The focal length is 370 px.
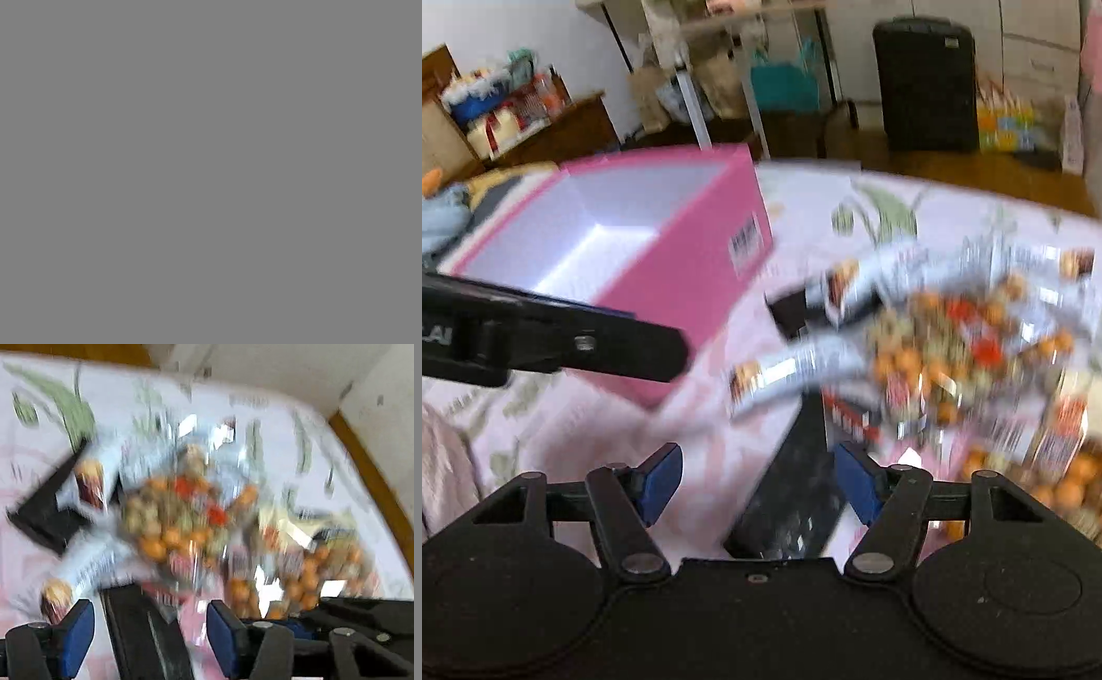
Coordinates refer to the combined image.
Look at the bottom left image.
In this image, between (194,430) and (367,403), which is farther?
(367,403)

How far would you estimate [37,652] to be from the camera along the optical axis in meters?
0.080

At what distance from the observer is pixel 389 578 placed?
0.485m

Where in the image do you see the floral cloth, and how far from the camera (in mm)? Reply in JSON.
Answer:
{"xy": [41, 411], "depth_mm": 349}

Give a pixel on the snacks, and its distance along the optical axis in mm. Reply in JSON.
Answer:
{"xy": [181, 517], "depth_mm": 320}

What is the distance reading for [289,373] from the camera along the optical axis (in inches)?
61.97

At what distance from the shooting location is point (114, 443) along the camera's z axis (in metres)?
0.318

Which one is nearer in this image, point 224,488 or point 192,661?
point 192,661

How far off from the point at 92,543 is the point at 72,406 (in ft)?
0.597

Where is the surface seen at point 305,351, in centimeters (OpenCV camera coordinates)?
(44.4, -68.5, 148.3)

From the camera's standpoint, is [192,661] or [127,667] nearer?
[127,667]

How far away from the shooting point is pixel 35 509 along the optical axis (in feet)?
0.886

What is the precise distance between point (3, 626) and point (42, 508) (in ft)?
0.324

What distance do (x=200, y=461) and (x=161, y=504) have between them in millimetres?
82

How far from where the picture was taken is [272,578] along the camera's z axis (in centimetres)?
32.1

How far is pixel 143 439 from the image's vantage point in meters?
0.395

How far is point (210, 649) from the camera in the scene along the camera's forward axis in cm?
28.6

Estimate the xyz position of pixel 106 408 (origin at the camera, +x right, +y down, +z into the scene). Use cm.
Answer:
(-11.1, -11.8, 40.1)

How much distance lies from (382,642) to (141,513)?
0.689ft
